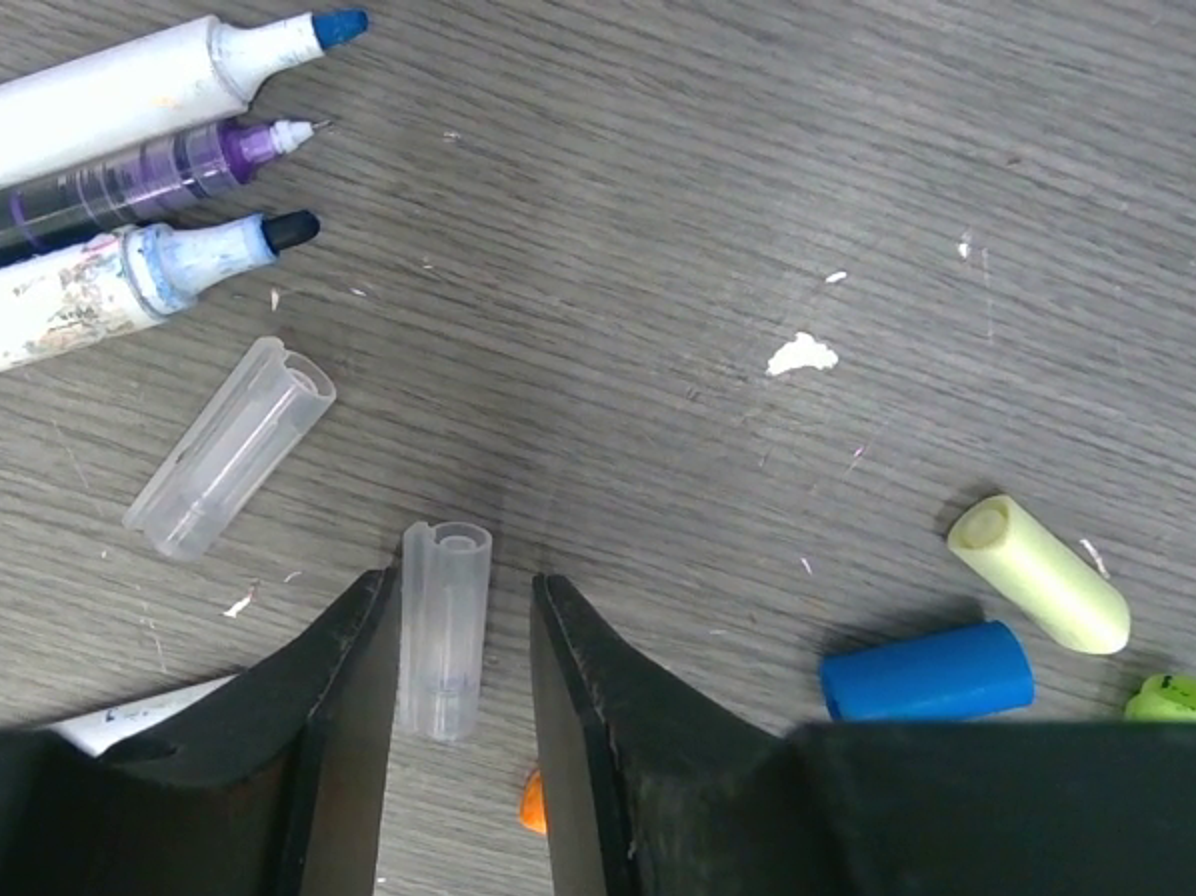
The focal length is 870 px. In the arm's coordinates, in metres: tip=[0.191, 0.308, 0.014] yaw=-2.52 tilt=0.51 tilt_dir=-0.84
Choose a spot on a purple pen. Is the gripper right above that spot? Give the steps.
Purple pen: pixel (149, 181)
Spot straight below the gripper: (459, 595)
Offset right in the image: about -0.043 m
Offset up in the image: about 0.067 m
Image right, in the arm's axes = (cos(yaw), sin(yaw)) = (cos(-2.52), sin(-2.52)) = (-0.813, -0.582)
Image up, in the arm's axes = (-sin(yaw), cos(yaw)) = (0.582, -0.813)
Move = offset right * image right + offset up * image up = -0.043 * (-0.813, -0.582) + 0.067 * (0.582, -0.813) = (0.074, -0.029) m
Goal = tip + move = (0.191, 0.308) + (0.074, -0.029) = (0.265, 0.279) m
Length of the move = sqrt(0.074^2 + (-0.029)^2) = 0.079 m
Lined up (within 0.02 m)? 0.079 >= 0.02, so no
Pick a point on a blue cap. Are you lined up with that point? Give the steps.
Blue cap: pixel (951, 675)
Spot straight below the gripper: (459, 595)
Offset right in the image: about 0.083 m
Offset up in the image: about -0.010 m
Image right, in the arm's axes = (cos(yaw), sin(yaw)) = (cos(-2.52), sin(-2.52)) = (-0.813, -0.582)
Image up, in the arm's axes = (-sin(yaw), cos(yaw)) = (0.582, -0.813)
Move = offset right * image right + offset up * image up = 0.083 * (-0.813, -0.582) + (-0.010) * (0.582, -0.813) = (-0.073, -0.040) m
Goal = tip + move = (0.191, 0.308) + (-0.073, -0.040) = (0.118, 0.268) m
Length of the move = sqrt((-0.073)^2 + (-0.040)^2) = 0.083 m
Lined up (within 0.02 m)? 0.083 >= 0.02, so no
